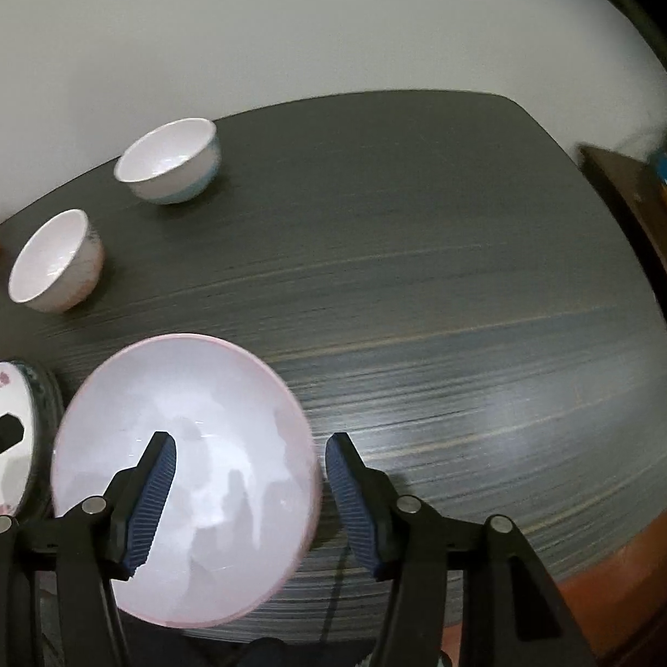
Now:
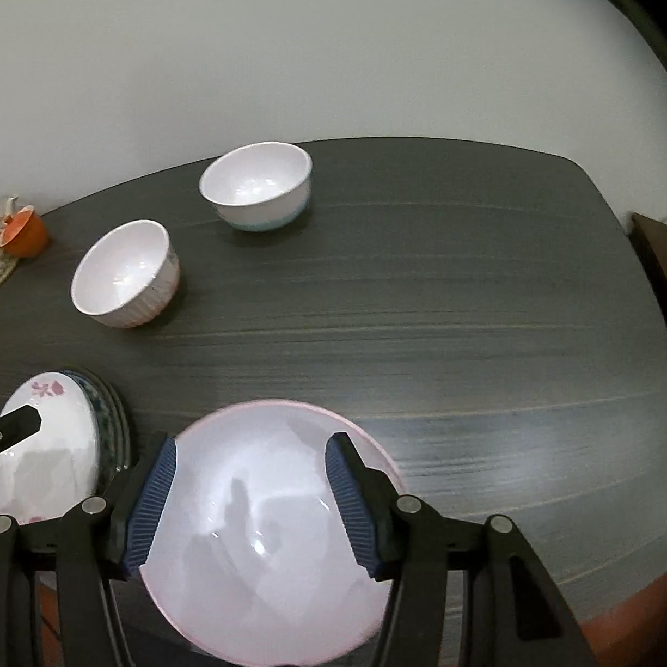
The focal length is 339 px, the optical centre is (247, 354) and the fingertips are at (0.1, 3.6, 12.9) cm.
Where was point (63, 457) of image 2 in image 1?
[27, 451]
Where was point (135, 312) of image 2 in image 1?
[63, 293]
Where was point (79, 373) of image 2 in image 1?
[22, 361]
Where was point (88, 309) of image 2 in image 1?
[22, 298]
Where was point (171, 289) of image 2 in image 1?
[95, 268]
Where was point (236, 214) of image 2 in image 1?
[148, 189]
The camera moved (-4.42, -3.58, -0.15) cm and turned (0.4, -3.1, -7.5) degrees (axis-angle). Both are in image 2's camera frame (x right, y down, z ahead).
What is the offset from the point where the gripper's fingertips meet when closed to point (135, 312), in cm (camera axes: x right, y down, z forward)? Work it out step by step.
In image 1: (63, 293)
Lens distortion: too large to triangulate
Estimated depth ≈ 26.3 cm
Right of the camera ≈ -9.0 cm
Down from the camera ≈ -3.4 cm
Offset = (right, down, depth) - fingertips = (-9.0, -3.4, 26.3) - (0.1, 3.6, 12.9) = (-9.1, -7.0, 13.4) cm
Between the fingers? no
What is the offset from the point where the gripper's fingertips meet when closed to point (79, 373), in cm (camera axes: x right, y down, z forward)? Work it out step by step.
In image 1: (22, 361)
Lens distortion: too large to triangulate
Estimated depth ≈ 28.6 cm
Right of the camera ≈ -15.6 cm
Down from the camera ≈ 1.8 cm
Offset = (right, down, depth) - fingertips = (-15.6, 1.8, 28.6) - (0.1, 3.6, 12.9) = (-15.7, -1.8, 15.7) cm
Between the fingers? no
